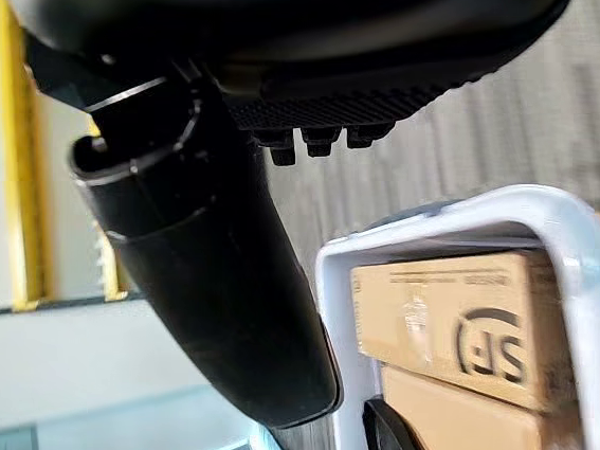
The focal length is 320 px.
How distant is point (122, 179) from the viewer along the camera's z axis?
1.97 inches

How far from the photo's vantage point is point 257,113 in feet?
0.234

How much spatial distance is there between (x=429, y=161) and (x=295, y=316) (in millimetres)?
942

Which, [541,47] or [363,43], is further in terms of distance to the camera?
[541,47]

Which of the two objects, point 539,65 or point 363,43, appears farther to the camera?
point 539,65

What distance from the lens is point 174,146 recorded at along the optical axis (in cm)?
5.1

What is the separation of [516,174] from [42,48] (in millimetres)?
845

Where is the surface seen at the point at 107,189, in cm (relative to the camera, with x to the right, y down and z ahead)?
(-3.1, -0.6, 5.1)

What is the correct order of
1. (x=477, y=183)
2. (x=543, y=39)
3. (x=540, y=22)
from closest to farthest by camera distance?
(x=540, y=22)
(x=543, y=39)
(x=477, y=183)

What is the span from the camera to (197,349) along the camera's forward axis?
0.226 feet

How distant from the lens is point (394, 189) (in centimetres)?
104.6

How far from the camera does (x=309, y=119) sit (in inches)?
3.15

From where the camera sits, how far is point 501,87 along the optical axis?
2.441 feet

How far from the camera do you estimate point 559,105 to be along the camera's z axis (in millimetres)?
648

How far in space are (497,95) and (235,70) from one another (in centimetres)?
87.2

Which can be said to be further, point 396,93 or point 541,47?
point 541,47

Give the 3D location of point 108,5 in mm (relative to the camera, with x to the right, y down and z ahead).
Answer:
(-24, -28, 41)

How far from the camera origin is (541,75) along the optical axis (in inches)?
26.52

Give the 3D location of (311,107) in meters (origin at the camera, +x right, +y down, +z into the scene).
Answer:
(0.002, -0.026, 0.073)

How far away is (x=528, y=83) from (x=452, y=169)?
0.767 ft

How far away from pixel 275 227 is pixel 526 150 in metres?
0.811

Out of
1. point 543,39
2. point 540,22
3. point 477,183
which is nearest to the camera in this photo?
point 540,22
